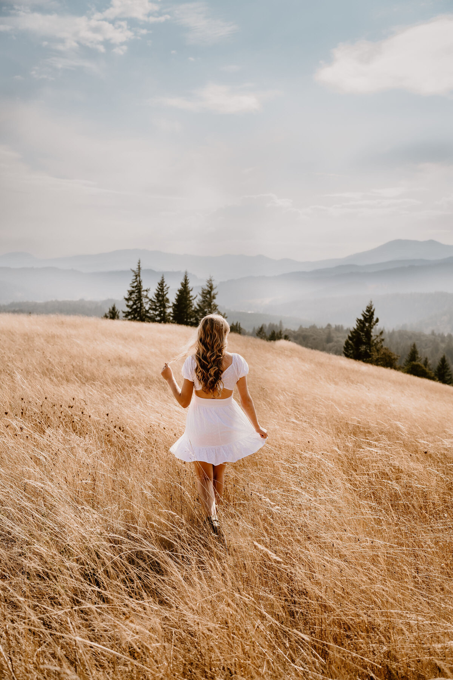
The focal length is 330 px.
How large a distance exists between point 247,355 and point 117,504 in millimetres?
12629

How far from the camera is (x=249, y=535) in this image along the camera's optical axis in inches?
125

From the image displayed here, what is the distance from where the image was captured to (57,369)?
8.55 m

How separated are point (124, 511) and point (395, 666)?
2572mm

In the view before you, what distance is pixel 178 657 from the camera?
206 cm

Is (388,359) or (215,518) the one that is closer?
(215,518)

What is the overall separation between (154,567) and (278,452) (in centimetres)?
266

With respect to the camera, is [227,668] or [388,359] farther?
[388,359]

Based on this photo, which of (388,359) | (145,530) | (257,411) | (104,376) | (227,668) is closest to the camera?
(227,668)

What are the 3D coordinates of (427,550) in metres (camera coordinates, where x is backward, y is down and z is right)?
(-3.18, 2.05, 1.95)

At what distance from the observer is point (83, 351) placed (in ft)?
35.9

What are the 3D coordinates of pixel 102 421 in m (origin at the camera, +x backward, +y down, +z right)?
(-5.61, 1.40, -2.13)

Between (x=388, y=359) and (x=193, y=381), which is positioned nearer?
(x=193, y=381)

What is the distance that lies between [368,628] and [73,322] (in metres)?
18.1

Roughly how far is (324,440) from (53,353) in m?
8.47

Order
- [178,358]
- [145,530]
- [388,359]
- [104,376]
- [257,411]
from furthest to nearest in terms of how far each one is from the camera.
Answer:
[388,359], [104,376], [257,411], [178,358], [145,530]

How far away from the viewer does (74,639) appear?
2156 mm

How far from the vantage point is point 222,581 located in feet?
8.57

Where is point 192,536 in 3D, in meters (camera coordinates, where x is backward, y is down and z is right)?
(-3.21, 1.93, -0.34)

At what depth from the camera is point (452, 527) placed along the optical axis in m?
3.60

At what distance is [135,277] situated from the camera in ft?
161

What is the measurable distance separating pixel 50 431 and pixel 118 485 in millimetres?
1695

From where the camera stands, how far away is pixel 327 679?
6.51 ft
